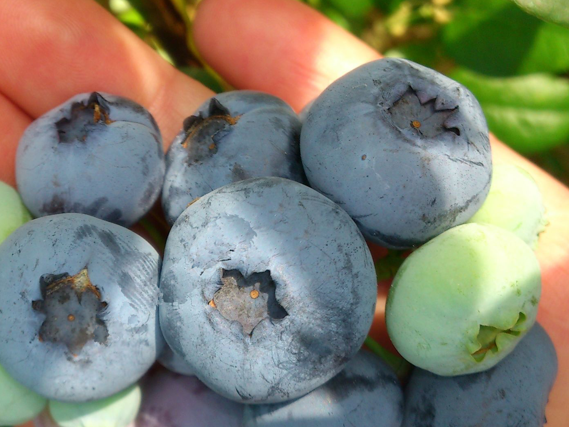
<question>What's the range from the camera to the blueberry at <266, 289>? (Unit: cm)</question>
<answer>8.7 centimeters.</answer>
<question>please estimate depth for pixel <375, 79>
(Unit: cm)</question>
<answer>9.7 centimeters.</answer>
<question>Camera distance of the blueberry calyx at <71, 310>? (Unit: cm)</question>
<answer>9.4 centimeters.</answer>
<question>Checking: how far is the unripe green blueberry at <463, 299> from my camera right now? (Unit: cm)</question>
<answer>9.3 centimeters.</answer>
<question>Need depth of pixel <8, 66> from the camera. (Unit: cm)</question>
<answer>13.2 centimeters.</answer>
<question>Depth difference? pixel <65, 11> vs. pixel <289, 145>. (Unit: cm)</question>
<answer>2.7 centimeters.</answer>
